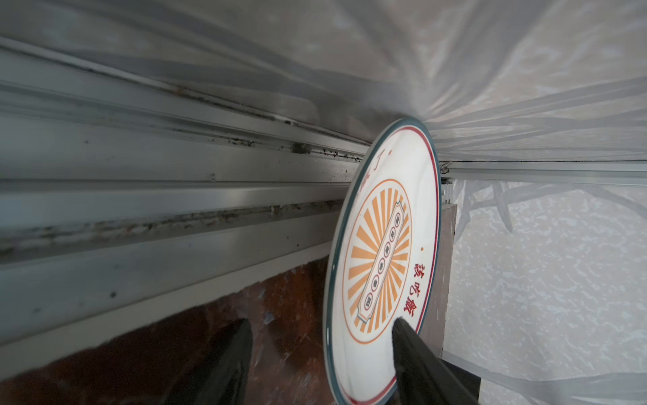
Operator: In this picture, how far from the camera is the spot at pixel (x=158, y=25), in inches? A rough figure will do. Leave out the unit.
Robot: 3
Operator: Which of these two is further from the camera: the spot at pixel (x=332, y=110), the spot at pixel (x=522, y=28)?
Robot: spot at pixel (x=332, y=110)
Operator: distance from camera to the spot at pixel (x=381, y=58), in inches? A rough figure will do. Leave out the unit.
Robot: 3
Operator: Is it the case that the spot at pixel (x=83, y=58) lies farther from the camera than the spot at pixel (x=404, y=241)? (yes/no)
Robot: No.
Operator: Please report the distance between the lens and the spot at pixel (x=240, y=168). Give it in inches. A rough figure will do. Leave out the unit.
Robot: 5
